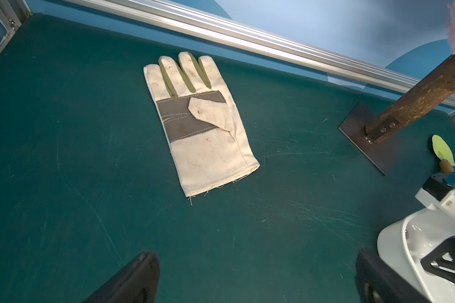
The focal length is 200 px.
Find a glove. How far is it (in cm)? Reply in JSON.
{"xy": [211, 151], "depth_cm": 32.1}
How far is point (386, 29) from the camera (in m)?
0.414
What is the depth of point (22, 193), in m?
0.229
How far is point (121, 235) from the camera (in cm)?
24.1
